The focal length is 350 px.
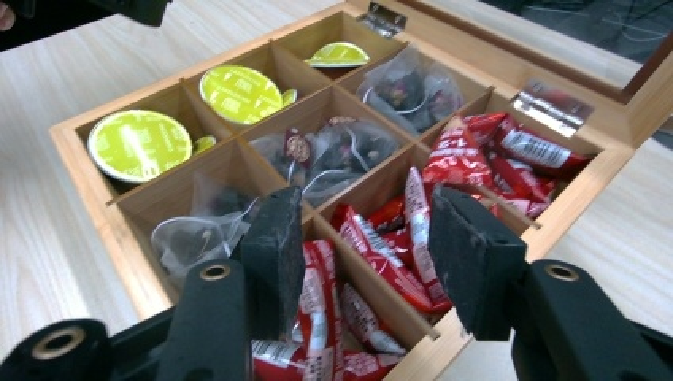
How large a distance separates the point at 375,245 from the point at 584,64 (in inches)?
13.42

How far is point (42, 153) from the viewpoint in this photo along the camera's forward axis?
0.290 m

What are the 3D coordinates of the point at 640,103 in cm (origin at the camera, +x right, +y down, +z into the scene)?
(15.2, -4.4, 17.0)

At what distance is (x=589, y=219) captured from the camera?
23.8 cm

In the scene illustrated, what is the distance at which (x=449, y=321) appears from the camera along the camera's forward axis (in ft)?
0.414

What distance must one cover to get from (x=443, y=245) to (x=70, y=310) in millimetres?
231

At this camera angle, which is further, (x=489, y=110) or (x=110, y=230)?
(x=489, y=110)

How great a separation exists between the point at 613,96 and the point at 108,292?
0.310 m

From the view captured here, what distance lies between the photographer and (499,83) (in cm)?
21.1

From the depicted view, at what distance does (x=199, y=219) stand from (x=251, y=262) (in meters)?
0.114

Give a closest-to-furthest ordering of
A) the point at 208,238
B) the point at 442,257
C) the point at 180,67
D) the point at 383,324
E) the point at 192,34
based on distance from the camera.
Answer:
the point at 442,257 < the point at 383,324 < the point at 208,238 < the point at 180,67 < the point at 192,34

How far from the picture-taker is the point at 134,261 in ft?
0.478

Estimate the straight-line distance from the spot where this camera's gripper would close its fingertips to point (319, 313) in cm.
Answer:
4.4

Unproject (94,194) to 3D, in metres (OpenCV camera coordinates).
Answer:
(-0.118, 0.002, 0.168)

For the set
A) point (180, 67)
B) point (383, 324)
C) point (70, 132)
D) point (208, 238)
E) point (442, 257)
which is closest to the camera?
point (442, 257)

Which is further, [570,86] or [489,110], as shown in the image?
[489,110]

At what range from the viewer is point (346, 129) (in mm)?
194

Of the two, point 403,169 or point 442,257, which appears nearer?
point 442,257

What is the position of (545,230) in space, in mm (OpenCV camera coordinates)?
(91, 17, 148)

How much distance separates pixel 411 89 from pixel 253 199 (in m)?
0.122

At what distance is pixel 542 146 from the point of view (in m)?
0.187

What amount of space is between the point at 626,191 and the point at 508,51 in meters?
0.146

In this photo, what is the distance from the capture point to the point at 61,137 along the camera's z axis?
0.192m

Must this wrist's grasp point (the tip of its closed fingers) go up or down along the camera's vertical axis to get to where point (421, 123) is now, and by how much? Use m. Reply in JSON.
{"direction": "up", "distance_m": 0.052}

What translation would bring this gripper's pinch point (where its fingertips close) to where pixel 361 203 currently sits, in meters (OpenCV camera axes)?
(0.005, -0.002, 0.067)

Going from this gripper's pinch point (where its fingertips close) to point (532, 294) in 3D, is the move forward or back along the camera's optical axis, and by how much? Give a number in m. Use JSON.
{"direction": "back", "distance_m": 0.048}

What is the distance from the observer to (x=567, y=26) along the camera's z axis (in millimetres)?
1574
